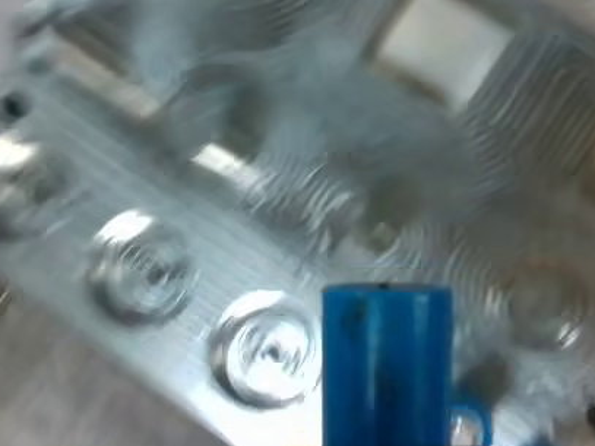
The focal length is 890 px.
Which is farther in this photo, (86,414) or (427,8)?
(86,414)

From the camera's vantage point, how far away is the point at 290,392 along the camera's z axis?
29.9cm

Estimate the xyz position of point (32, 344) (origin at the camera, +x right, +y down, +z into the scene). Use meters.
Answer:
(-0.109, 0.050, 0.374)

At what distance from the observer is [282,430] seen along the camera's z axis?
11.71 inches

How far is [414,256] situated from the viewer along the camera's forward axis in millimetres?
293

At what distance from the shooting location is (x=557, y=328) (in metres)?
0.284

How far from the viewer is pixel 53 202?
0.317m

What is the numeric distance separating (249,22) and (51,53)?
0.230ft

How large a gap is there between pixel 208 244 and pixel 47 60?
0.086 meters

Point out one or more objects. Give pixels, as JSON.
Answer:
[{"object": "blue cylinder", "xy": [386, 385]}]

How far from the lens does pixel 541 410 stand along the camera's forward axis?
11.12 inches

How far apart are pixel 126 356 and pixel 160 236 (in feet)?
0.141

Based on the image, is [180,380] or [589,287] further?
[180,380]

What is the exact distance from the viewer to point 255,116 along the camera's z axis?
0.305 metres

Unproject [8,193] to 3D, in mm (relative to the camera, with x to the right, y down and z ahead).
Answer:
(-101, -10, 320)

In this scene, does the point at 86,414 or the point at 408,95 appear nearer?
the point at 408,95

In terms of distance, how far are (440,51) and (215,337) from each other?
0.412 ft

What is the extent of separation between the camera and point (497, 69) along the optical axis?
0.297m
